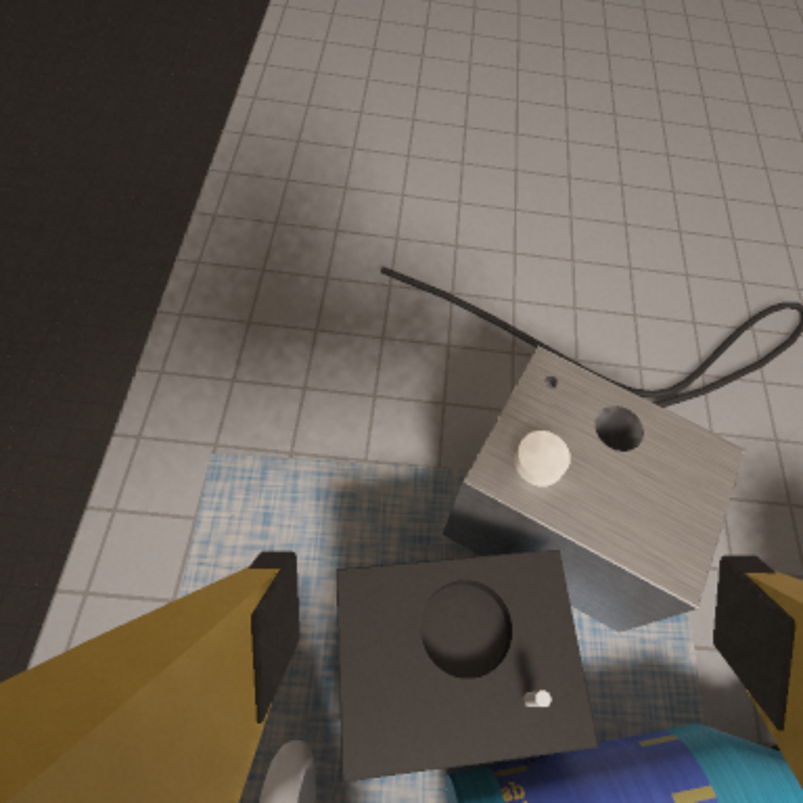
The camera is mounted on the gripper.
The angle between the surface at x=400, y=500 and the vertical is 90 deg.
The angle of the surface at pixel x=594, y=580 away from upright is 0 deg.
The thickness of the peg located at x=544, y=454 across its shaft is 1.9 cm.
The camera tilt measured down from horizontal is 63 deg.
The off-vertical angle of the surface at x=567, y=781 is 41 deg.
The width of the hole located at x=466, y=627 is 3.0 cm.
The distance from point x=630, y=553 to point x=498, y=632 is 5.4 cm.
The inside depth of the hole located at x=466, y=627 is 0.9 cm.
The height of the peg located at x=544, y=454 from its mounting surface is 0.7 cm.
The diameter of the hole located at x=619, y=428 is 2.0 cm.
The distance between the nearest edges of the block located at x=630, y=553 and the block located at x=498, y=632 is 0.4 cm.
